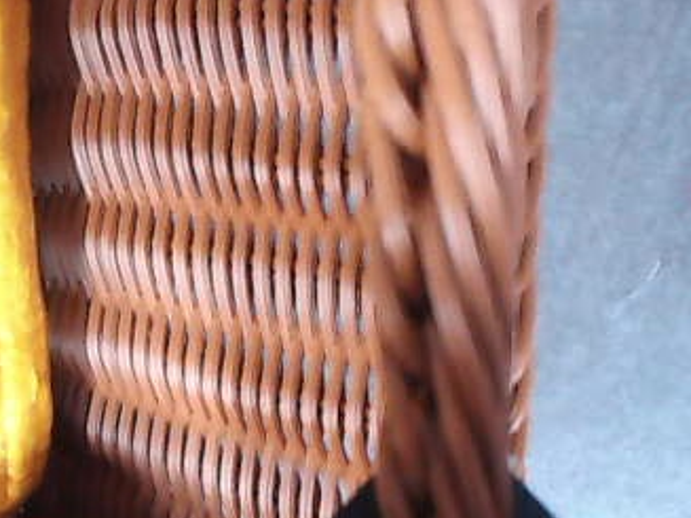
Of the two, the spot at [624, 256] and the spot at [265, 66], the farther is the spot at [624, 256].
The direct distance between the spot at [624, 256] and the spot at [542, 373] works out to 4.8 cm.
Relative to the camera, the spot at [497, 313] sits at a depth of 9.1 cm.
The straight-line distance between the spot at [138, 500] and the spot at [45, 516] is 3.5 cm.
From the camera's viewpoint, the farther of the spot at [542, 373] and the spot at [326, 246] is the spot at [542, 373].
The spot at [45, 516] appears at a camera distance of 23.9 cm.
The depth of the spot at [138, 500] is 21.8 cm.
